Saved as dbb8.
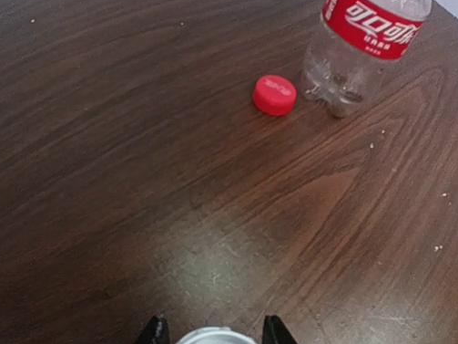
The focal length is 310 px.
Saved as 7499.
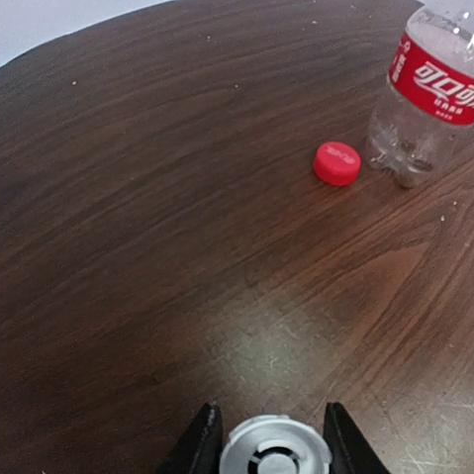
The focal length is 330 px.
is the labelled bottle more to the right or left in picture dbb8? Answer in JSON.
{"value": "right"}

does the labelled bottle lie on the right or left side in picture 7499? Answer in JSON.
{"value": "right"}

